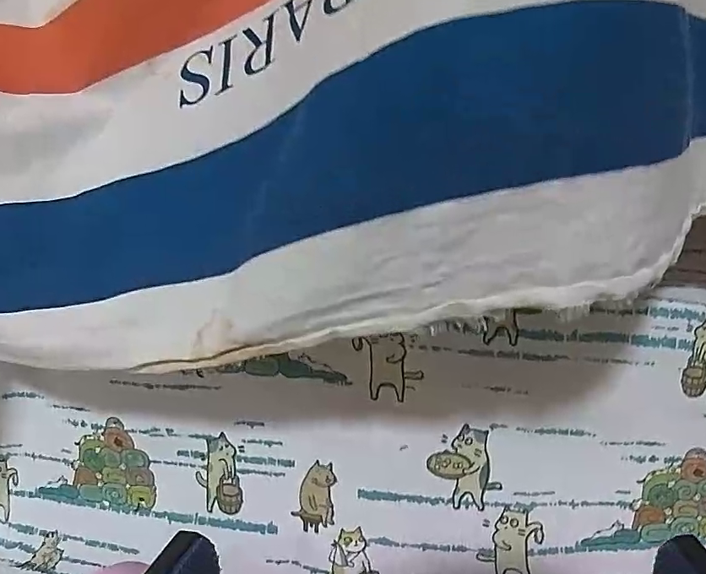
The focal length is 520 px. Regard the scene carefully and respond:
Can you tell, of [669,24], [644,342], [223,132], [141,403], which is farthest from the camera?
[141,403]

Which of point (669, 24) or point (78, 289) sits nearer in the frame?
point (669, 24)

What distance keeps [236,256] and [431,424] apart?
0.152 m

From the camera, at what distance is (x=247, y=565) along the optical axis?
276 millimetres

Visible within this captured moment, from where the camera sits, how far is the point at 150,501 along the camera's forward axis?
12.50 inches

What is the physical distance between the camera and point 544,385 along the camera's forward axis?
0.280m

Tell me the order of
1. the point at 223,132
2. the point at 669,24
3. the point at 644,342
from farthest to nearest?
the point at 644,342 → the point at 223,132 → the point at 669,24

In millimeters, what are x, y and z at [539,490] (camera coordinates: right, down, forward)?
(112, 122, 282)

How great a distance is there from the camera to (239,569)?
27.3 centimetres

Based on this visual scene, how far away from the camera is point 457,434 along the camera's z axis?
11.54 inches

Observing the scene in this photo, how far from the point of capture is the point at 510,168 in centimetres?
16.7

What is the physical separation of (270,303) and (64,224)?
0.148 metres

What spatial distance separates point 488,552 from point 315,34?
29.0 cm

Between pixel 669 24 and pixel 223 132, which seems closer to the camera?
pixel 669 24

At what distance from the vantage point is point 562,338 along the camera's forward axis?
0.902 ft

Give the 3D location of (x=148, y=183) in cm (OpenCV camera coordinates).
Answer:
(-10.8, -5.7, 25.6)

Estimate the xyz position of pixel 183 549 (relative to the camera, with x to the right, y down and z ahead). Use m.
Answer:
(-0.038, 0.053, 0.095)

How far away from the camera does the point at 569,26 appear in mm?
152

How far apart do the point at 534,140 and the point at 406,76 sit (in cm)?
4.9

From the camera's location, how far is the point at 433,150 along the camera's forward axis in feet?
0.567

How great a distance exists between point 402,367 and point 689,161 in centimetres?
19.0

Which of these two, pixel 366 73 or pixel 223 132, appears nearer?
pixel 366 73

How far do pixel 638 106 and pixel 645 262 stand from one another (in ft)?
0.196
